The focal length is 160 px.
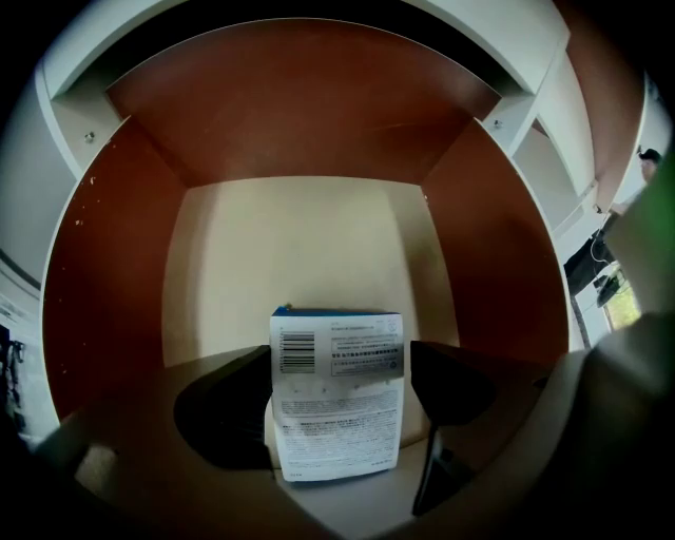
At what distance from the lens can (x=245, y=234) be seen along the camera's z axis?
0.472 feet

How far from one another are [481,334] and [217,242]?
26.2cm

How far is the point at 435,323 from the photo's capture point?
141 millimetres

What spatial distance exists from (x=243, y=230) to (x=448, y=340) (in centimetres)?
23.7

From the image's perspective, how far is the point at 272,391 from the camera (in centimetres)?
7.9

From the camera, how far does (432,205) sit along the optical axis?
157 millimetres

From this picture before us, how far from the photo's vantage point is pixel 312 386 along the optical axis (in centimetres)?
8.1

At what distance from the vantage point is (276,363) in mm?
81

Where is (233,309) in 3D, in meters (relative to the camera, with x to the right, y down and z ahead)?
(-0.096, 0.036, 0.123)

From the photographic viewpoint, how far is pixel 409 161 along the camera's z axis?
0.466ft

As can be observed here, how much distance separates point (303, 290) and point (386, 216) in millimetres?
118

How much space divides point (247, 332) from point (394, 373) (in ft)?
0.40

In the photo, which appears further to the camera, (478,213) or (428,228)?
(428,228)

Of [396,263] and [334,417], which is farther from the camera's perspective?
[396,263]

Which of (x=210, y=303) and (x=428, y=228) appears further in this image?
(x=428, y=228)

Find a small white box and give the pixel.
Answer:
(335,423)

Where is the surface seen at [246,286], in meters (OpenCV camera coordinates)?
(-0.086, 0.015, 0.131)

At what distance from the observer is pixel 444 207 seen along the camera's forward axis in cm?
14.0
